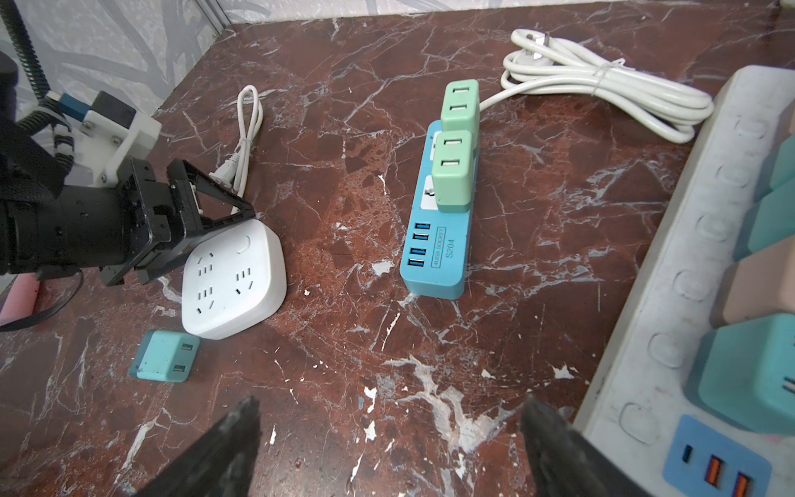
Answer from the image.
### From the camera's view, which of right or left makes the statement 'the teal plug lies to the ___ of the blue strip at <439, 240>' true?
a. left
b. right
a

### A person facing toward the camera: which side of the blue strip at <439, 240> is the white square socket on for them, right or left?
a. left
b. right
b

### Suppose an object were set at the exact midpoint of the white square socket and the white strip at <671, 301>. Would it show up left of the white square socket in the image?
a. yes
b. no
b

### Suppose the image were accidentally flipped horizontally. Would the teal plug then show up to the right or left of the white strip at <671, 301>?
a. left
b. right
b

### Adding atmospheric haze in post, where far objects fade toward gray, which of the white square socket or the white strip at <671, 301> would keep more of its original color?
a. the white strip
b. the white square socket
a

